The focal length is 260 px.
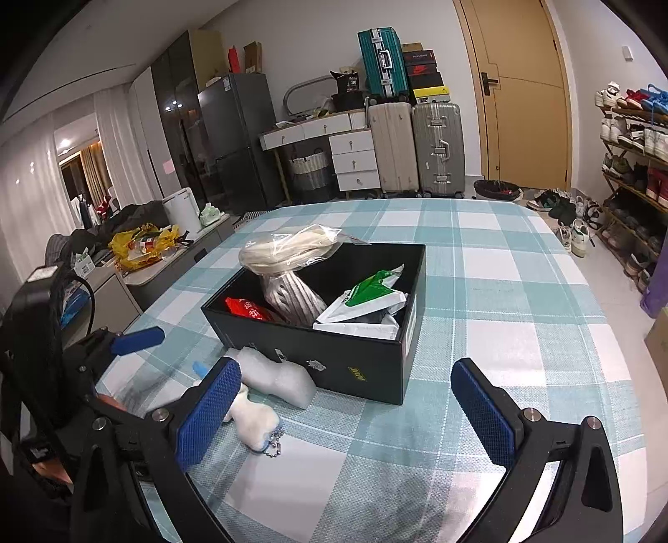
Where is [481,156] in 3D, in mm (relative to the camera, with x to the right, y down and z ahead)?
(1196, -1178, 1821)

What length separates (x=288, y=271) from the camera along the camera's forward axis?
0.20 meters

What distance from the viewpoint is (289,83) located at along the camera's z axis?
5.982ft

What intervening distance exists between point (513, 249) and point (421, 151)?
62.86 inches

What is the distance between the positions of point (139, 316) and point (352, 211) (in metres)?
0.76

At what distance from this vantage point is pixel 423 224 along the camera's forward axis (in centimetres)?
43.2

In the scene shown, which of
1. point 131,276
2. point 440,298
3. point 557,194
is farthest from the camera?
point 557,194

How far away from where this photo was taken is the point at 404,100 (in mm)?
1439

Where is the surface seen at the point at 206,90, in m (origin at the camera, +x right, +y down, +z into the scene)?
(-1.334, -1.893, 1.603)

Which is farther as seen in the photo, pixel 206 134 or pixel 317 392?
pixel 206 134

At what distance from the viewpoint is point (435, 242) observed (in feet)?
1.23

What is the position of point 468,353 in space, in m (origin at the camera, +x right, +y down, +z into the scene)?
(0.109, 0.058, 0.206)

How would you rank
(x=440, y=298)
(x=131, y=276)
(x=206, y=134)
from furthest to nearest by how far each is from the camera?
(x=206, y=134)
(x=131, y=276)
(x=440, y=298)

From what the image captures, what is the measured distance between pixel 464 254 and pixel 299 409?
0.29 metres

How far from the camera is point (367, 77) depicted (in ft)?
4.58

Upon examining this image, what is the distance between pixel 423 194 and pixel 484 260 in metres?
1.68

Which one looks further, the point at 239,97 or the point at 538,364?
the point at 239,97

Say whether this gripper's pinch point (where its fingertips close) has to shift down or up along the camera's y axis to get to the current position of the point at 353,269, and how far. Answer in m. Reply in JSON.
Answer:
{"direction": "up", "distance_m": 0.057}

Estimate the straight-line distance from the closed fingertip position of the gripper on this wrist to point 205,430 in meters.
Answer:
0.08

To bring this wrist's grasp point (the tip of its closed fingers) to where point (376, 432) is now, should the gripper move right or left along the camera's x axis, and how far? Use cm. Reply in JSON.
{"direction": "right", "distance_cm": 2.1}

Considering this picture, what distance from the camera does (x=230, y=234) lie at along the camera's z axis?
1.16 m

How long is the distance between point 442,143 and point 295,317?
1.78 metres

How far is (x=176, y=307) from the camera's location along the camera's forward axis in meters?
0.36

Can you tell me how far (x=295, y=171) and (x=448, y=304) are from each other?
209.6cm

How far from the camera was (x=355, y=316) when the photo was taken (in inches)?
7.58

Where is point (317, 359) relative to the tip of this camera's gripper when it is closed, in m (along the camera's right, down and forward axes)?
(-0.022, 0.013, 0.049)

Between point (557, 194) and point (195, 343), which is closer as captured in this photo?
point (195, 343)
